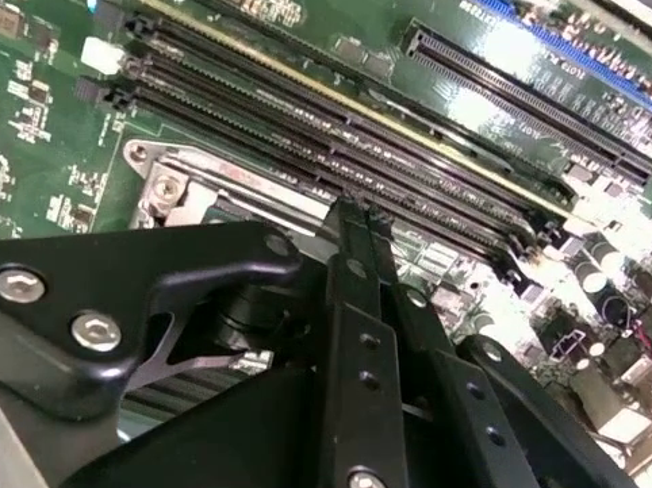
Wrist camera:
> Can you tell how far the spot at <94, 145> is from the camera? A rough figure will do. Don't use digits.
seventeen centimetres
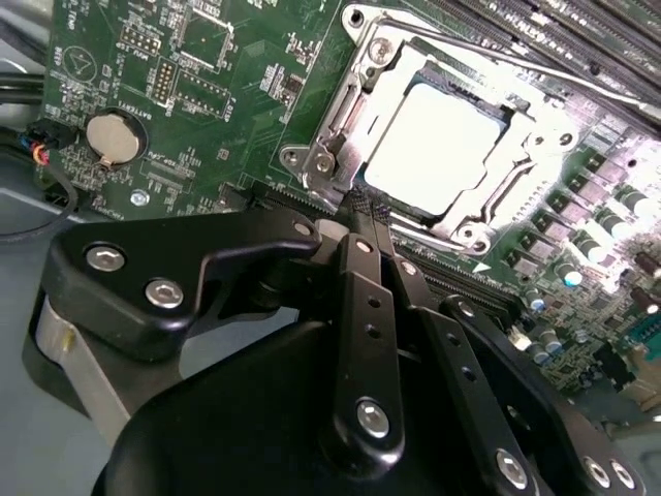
> Can you tell how far the spot at <464, 372> is from the camera? A rough figure will do. Don't use digits.
eight centimetres
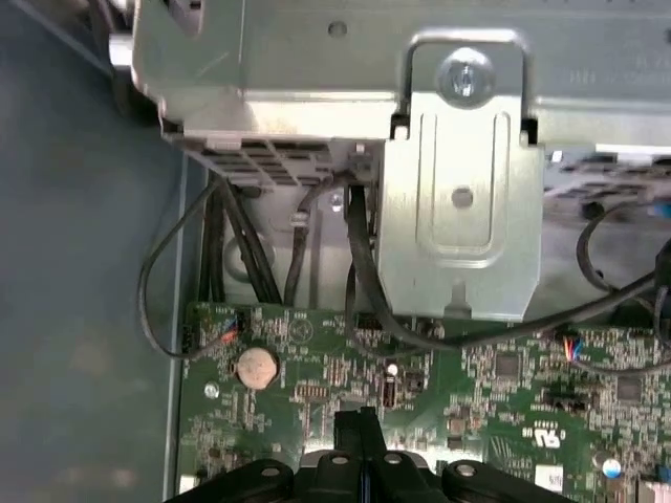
> Can you tell how far the spot at <409, 239> is from the camera? A rough figure will do. Don't use digits.
thirteen centimetres
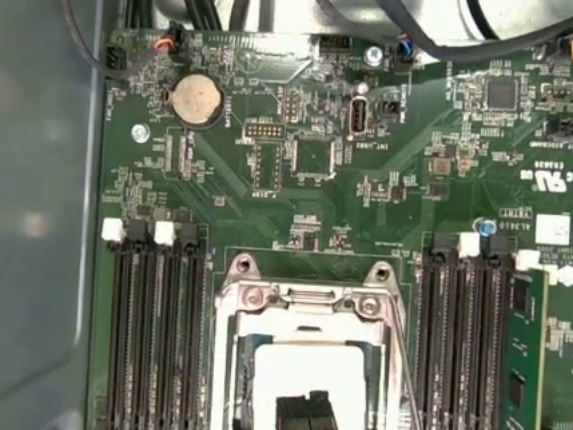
> Can you tell how far the spot at <545, 407> is from the camera? A rough figure will do. Don't use digits.
twenty-one centimetres
